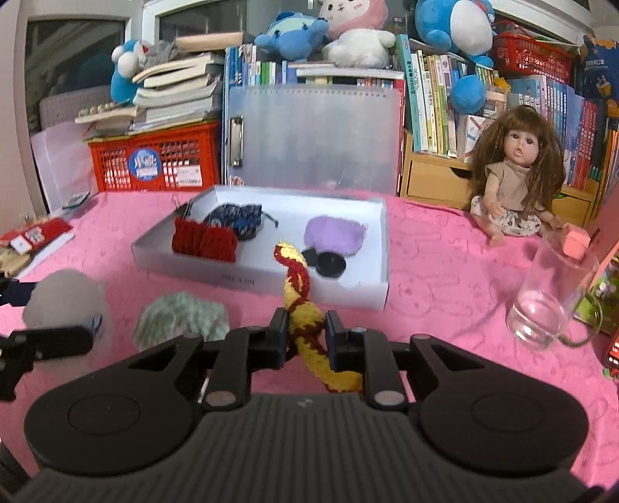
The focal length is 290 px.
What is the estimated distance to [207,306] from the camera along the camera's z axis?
21.0 cm

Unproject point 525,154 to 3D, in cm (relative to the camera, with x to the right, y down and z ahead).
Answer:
(36.4, -15.3, 35.9)

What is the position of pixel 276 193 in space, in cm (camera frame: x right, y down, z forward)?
(-5.0, -9.0, 47.5)

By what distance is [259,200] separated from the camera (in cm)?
48.1

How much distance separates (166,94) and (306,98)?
0.284 meters

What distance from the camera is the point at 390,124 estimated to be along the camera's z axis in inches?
18.46

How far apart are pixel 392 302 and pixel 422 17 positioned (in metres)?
0.557

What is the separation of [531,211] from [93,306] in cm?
59.8

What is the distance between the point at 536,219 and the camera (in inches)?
15.56

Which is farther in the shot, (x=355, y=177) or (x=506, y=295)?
(x=355, y=177)

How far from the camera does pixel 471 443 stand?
3.6 cm

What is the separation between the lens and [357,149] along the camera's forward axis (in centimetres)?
50.0

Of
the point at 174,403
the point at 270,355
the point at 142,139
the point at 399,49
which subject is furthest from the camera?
the point at 142,139

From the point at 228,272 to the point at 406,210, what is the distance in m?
0.332

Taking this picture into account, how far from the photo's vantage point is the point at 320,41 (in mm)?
504

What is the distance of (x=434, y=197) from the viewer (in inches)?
20.35

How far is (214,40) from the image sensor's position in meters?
0.453

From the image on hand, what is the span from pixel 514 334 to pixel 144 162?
731 mm

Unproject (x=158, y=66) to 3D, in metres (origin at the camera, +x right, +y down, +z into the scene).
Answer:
(-0.297, -0.363, 0.438)

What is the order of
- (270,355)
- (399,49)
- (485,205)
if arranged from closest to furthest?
(270,355)
(485,205)
(399,49)

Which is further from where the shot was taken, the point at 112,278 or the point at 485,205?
the point at 485,205

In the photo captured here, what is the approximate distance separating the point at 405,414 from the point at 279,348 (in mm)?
55

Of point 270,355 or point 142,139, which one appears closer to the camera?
point 270,355
